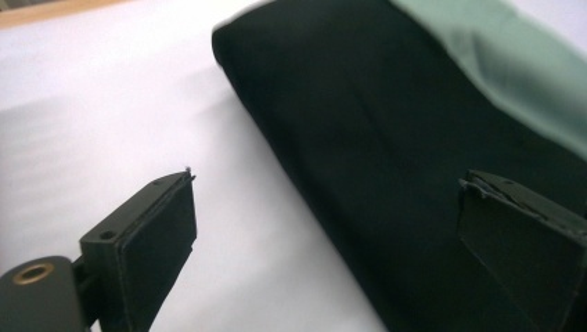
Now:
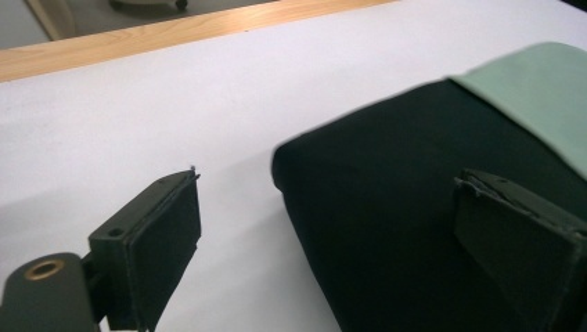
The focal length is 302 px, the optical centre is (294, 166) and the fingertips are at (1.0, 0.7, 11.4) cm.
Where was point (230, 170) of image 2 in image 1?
[188, 81]
